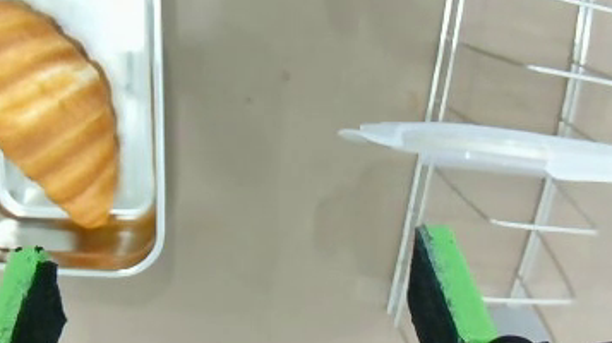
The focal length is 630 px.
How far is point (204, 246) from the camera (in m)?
0.39
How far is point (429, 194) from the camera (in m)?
0.38
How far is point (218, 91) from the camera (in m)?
0.37
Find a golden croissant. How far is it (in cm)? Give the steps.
Position in the image: (45, 98)
Opposite edges: (2, 149), (94, 63)
Size in the image = √((94 − 2)² + (149 − 63)²) = 126 px
Actual size ≈ 7.0 cm
Depth = focal length × actual size ÷ size in the image = 630 × 7.0 ÷ 126 = 35.0 cm
